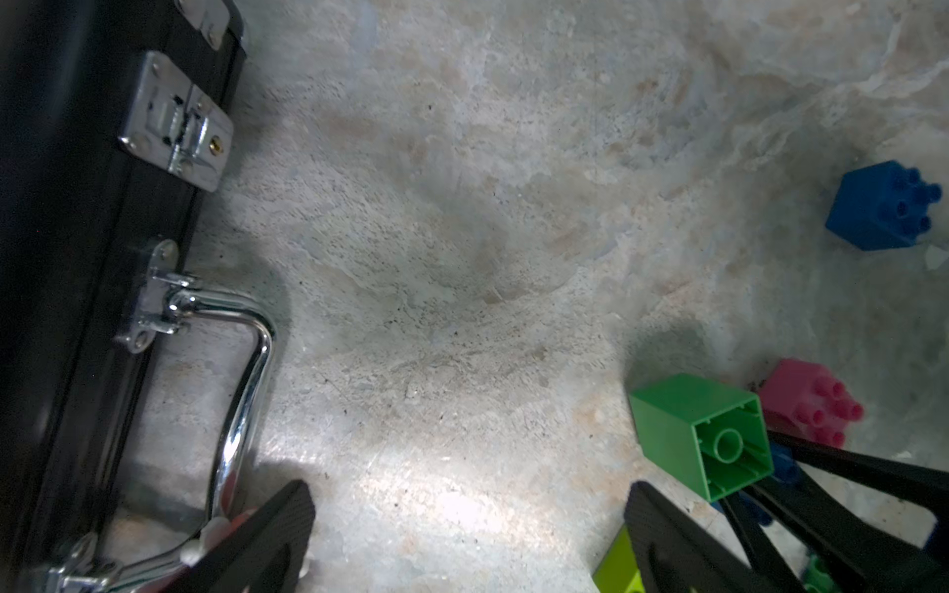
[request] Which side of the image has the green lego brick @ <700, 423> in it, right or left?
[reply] right
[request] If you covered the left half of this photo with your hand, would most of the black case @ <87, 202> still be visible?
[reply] no
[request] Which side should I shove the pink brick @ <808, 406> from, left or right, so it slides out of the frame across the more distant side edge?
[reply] right
